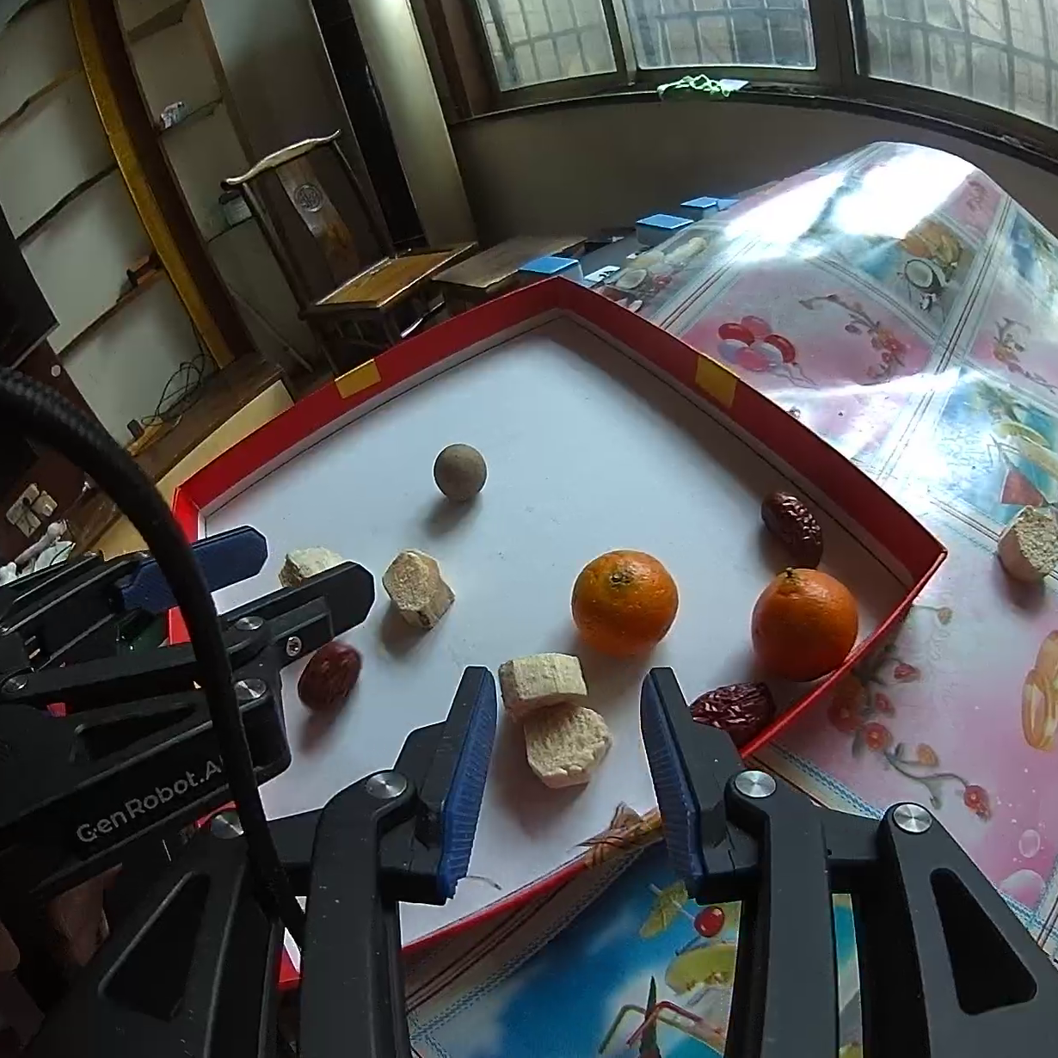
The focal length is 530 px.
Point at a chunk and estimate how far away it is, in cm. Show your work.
Pixel: (415, 586)
Edges: (397, 555), (439, 619)
Span in pixels = sqrt((439 - 397)^2 + (619 - 555)^2) = 77 px
True span: about 2.8 cm
Distance = focal length * true span / span in pixels = 530 * 2.8 / 77 = 19.3 cm
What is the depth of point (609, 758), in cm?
15.5
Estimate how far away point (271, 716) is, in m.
0.082
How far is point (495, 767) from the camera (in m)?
0.158
